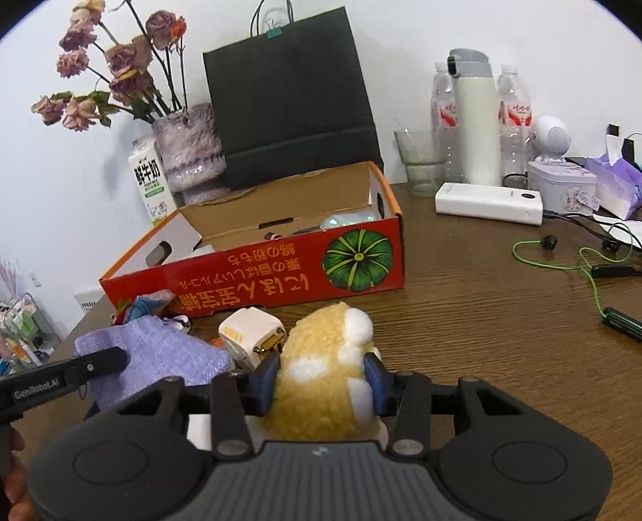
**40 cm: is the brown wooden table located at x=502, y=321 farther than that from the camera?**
no

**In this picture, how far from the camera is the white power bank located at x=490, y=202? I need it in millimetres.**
324 mm

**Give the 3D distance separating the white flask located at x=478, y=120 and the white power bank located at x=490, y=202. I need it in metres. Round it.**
0.13 m

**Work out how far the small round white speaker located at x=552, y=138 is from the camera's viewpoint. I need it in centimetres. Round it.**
36 cm

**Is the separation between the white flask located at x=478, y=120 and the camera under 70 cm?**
yes

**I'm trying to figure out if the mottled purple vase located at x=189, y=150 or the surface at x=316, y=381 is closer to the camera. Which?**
the surface at x=316, y=381

